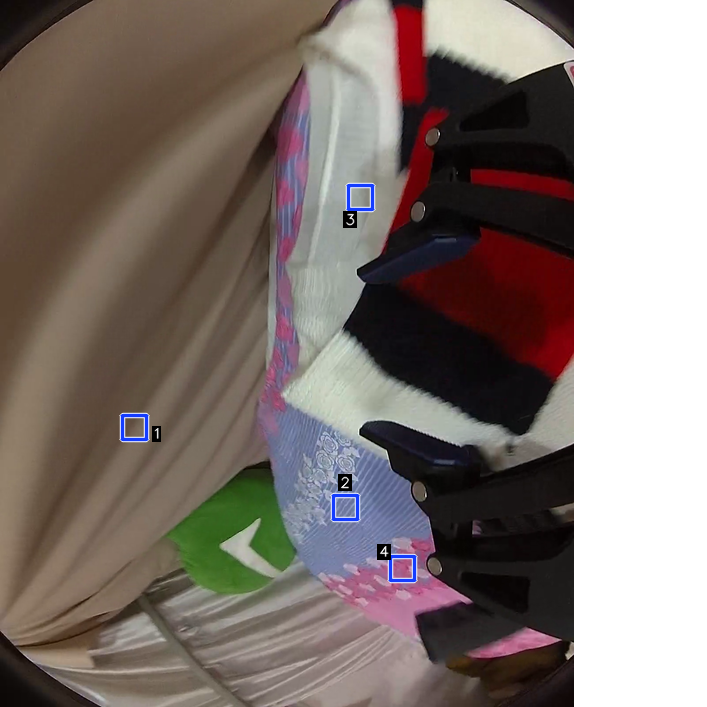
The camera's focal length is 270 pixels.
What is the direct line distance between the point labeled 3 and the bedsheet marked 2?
approx. 0.321 m
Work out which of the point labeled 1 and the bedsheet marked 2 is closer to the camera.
the point labeled 1
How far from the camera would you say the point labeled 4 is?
approx. 0.279 m
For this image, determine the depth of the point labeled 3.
approx. 0.155 m
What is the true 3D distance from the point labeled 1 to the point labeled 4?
approx. 0.395 m
